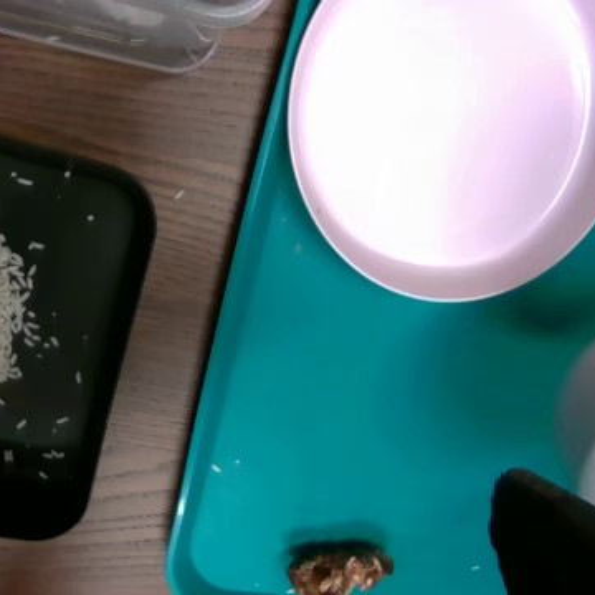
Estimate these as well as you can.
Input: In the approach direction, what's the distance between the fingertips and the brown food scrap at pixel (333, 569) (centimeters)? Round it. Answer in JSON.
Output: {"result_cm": 15}
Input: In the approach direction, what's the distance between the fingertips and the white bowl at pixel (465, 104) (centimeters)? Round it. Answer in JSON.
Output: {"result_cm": 23}
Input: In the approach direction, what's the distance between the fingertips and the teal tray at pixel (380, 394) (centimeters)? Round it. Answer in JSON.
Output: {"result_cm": 19}
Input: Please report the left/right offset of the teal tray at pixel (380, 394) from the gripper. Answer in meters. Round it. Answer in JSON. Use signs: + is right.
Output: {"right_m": 0.08}
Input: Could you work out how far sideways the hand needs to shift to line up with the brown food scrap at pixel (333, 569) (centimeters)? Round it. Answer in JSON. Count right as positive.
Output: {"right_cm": 6}
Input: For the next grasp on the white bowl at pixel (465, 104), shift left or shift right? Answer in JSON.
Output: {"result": "right"}
